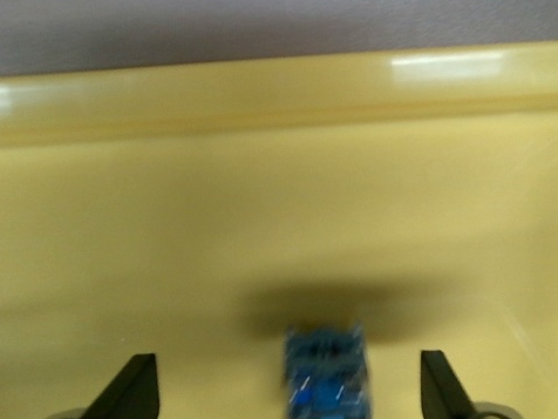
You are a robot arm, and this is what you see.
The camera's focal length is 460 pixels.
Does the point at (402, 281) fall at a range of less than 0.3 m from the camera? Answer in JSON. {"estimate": true}
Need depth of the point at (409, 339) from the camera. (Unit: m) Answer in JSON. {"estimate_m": 0.182}
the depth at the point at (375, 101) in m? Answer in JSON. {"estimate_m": 0.128}
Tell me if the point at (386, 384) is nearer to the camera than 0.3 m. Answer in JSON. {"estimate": true}
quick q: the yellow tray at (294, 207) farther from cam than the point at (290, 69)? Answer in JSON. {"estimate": true}
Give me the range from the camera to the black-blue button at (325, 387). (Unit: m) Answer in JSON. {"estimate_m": 0.154}
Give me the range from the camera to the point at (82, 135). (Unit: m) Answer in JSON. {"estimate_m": 0.156}
